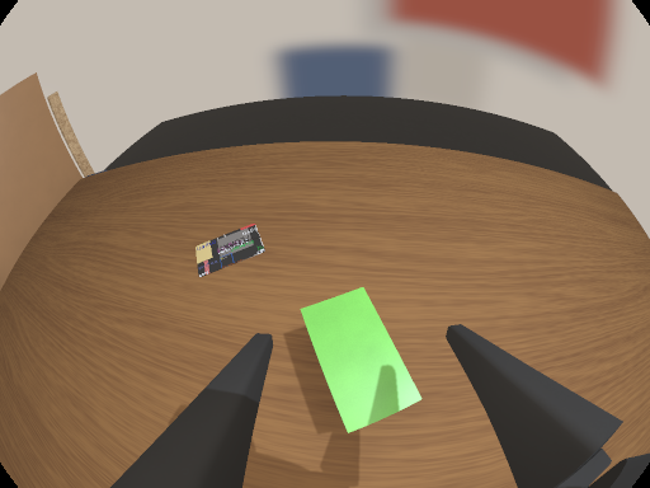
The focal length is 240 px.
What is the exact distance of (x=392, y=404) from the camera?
0.386 ft

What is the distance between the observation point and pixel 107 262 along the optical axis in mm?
280

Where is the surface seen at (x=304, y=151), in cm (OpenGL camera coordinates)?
(-3.9, 17.2, -43.2)

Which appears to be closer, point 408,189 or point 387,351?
point 387,351

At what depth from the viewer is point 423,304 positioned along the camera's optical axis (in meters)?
0.219

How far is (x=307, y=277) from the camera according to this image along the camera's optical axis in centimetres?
24.9

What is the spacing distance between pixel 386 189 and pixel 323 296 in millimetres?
190

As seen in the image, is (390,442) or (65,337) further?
(65,337)

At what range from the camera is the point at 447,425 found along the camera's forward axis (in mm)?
141

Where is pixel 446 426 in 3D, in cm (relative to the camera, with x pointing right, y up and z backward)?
(9.8, -14.7, -14.1)

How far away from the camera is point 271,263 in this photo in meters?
0.264

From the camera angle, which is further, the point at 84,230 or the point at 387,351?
the point at 84,230

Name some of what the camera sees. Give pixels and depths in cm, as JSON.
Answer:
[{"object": "card", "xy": [229, 249], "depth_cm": 28.0}, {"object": "block", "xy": [358, 360], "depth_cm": 13.9}]

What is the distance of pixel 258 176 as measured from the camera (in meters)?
0.387

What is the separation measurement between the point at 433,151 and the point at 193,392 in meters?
0.517

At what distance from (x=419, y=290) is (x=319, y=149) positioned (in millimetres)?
322

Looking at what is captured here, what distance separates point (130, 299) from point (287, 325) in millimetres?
216

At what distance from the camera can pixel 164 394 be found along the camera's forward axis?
16.5 centimetres
